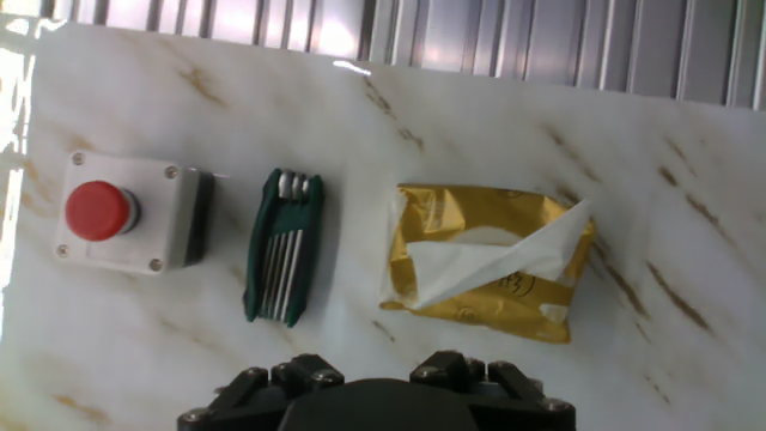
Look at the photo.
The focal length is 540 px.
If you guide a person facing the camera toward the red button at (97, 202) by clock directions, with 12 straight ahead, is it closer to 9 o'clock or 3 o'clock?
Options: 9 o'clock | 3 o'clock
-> 3 o'clock
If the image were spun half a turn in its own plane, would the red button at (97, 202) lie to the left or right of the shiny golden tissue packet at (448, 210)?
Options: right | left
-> right
